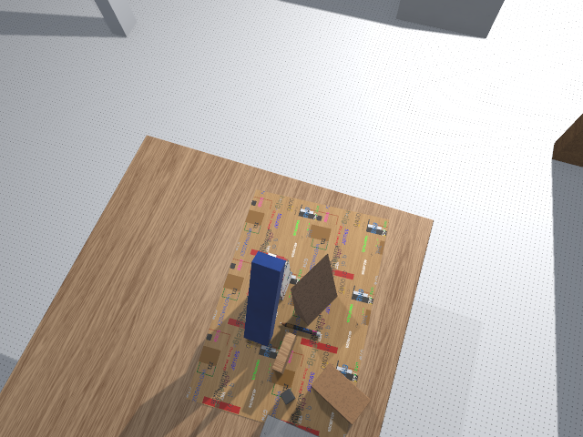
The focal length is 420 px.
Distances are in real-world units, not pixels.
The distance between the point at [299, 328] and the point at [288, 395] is 0.138 metres.
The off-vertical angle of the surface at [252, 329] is 30 deg.
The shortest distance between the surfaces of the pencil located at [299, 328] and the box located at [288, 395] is 0.111 metres.
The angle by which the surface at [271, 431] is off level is 1 deg.
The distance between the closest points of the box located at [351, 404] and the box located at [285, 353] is 0.059 metres.
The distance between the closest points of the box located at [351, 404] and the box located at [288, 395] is 0.036 metres.
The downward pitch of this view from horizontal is 67 deg.
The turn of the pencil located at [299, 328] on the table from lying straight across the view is 16 deg.
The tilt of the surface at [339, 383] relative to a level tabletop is 0 deg.
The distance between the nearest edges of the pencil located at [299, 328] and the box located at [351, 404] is 0.057 metres.
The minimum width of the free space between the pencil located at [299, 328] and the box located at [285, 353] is 0.014 metres.
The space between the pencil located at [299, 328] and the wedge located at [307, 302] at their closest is 0.007 metres.
